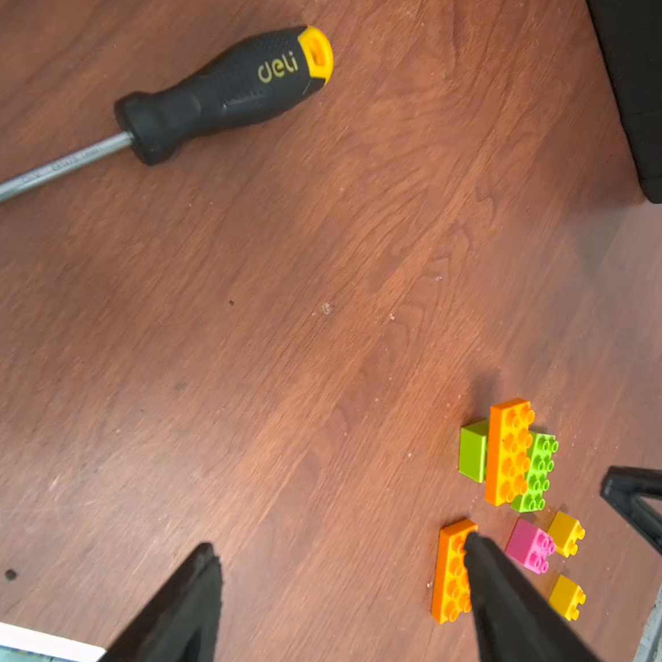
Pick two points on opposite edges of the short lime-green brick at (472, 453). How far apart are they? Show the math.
Real size ≈ 3.8 cm
Edges: (472, 479), (474, 423)
Size in pixels = √((474 - 472)² + (479 - 423)²) = 56 px
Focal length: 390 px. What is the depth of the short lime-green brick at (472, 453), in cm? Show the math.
Distance = focal length · real size / size in pixels = 390 · 3.8 / 56 = 26.5 cm
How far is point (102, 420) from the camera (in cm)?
15.3
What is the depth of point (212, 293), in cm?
17.1
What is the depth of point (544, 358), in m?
0.33
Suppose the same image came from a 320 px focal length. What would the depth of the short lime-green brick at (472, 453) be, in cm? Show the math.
Distance = focal length · real size / size in pixels = 320 · 3.8 / 56 = 21.7 cm
